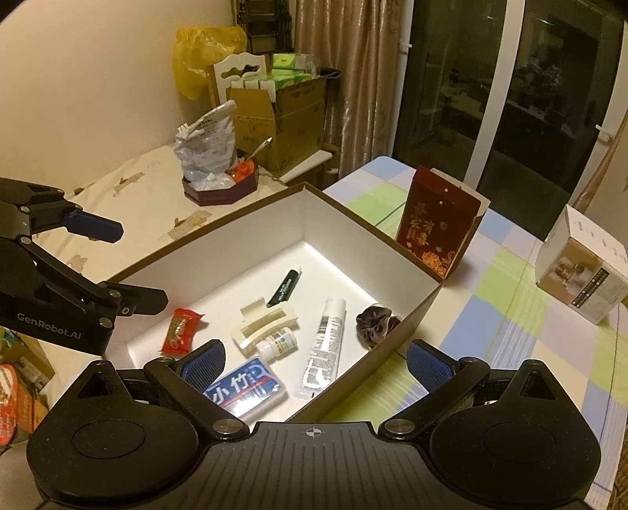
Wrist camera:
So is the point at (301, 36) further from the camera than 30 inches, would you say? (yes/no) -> Yes
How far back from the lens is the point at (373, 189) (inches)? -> 23.6 inches
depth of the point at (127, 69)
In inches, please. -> 36.9 inches
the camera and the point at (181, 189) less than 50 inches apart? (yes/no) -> Yes
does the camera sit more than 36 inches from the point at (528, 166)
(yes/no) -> Yes
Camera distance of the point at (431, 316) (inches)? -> 15.7 inches
